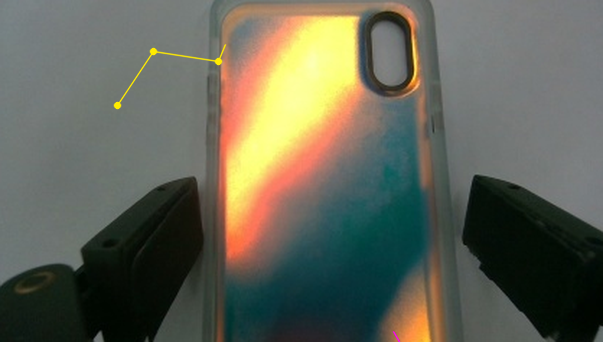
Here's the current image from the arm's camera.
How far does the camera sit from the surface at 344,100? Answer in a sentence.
The depth is 4.3 inches.
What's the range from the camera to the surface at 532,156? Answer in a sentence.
It's about 4.4 inches away.
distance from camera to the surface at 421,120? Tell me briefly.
About 4.4 inches.
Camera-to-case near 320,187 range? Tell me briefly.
Approximately 4.1 inches.
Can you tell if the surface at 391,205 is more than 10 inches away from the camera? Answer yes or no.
no
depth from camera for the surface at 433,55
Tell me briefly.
Looks like 4.5 inches.
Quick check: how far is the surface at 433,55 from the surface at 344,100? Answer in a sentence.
That's roughly 1.5 inches.
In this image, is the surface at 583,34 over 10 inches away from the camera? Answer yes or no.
no
